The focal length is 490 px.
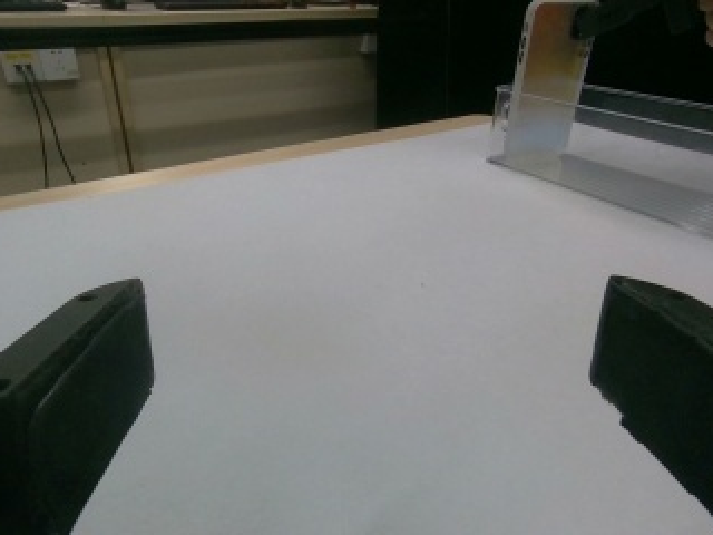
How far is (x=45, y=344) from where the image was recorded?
2.66 inches

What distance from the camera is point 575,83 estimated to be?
0.494 metres

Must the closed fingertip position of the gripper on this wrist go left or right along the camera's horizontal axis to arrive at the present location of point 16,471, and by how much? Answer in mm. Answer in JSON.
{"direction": "left", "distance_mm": 45}

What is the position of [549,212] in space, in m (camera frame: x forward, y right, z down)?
(0.403, 0.156, -0.044)

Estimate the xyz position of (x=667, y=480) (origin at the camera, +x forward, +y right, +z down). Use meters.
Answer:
(0.194, 0.120, 0.082)

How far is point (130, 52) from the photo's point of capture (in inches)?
51.52

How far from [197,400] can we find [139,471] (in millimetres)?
39

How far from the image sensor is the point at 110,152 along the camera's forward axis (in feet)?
4.534

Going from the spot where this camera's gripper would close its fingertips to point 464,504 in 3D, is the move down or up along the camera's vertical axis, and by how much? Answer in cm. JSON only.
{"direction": "down", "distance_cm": 7.9}

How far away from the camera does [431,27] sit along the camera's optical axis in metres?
1.382

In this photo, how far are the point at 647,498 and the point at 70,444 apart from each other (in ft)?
0.658

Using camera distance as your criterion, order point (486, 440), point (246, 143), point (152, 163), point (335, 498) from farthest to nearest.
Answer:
point (246, 143)
point (152, 163)
point (486, 440)
point (335, 498)

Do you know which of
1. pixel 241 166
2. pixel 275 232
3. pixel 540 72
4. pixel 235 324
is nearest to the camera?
pixel 235 324

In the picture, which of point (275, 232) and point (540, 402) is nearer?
point (540, 402)

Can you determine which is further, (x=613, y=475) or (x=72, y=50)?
(x=72, y=50)

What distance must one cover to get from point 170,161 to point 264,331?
143.7cm

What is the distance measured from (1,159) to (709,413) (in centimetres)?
152.9

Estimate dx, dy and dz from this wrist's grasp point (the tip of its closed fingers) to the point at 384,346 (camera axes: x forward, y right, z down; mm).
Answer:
(136, 12, 33)

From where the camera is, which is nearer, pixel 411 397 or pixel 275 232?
pixel 411 397

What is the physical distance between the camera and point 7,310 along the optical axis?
0.253m

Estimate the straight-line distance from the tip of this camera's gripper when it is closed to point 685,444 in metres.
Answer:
0.064

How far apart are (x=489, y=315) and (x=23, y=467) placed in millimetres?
250

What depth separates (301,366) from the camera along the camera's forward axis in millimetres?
233

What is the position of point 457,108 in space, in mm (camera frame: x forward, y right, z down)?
(1436, 294, -466)

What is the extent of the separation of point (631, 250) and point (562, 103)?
15.0 cm

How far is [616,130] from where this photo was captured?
40.1 cm

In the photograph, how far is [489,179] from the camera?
1.518 feet
